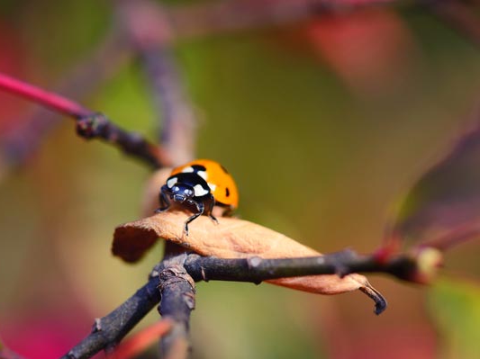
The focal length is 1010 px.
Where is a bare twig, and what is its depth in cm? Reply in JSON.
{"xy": [122, 139], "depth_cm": 8.7}
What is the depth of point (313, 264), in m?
0.062
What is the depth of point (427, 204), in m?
0.068
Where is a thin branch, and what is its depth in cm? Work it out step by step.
Pixel: (308, 268)
Edges: (184, 266), (436, 266)
Apparent span = 436 − 184 = 252 px
Physical span ≈ 1.6 cm
Distance = focal length × physical span / apparent span = 1010 × 1.6 / 252 = 6.4 cm
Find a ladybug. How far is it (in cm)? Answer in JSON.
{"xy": [200, 189], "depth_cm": 8.0}
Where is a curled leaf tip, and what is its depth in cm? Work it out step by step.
Pixel: (230, 247)
Edges: (120, 226), (384, 301)
Apparent span = √((384 − 120)² + (301 − 226)²) = 274 px
Physical span ≈ 1.9 cm
Distance = focal length × physical span / apparent span = 1010 × 1.9 / 274 = 7.0 cm
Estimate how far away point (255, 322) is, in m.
0.119
